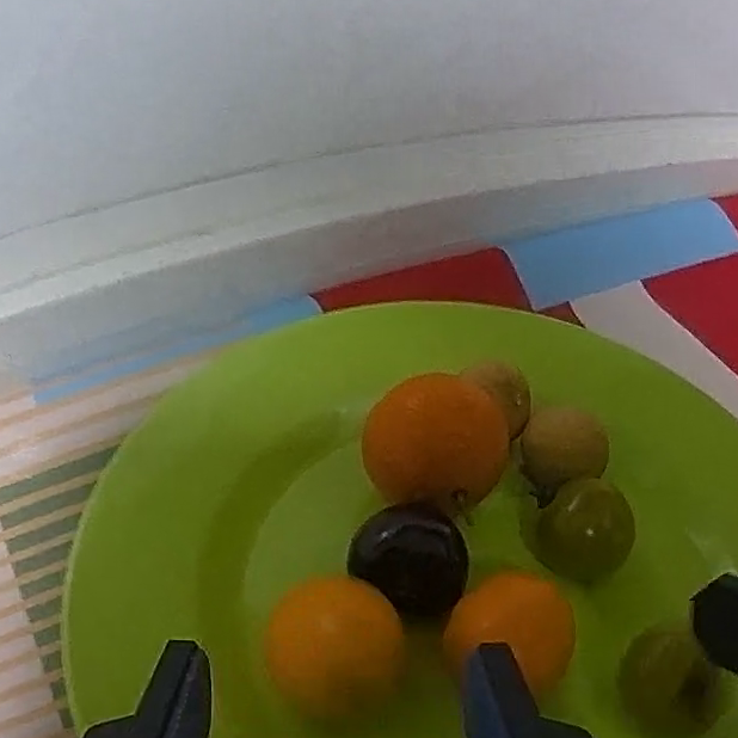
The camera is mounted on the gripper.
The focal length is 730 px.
Calling sorted(objects, key=lambda o: o.y) on pixel coordinates with y pointing down, which is last, the small green fruit at pixel (x=665, y=677) or the dark plum?
The small green fruit.
Reading the photo as a north-up map, which of the dark plum or the small green fruit at pixel (x=665, y=677) would you reach first when walking in from its northern edge?
The dark plum.
Splitting the image down the middle and listing items per half, on which half's list, left or right, does the small green fruit at pixel (x=665, y=677) not appear?
Left.
In the camera image, which one lacks the other on its right side: the small green fruit at pixel (x=665, y=677) or the dark plum?
The small green fruit.
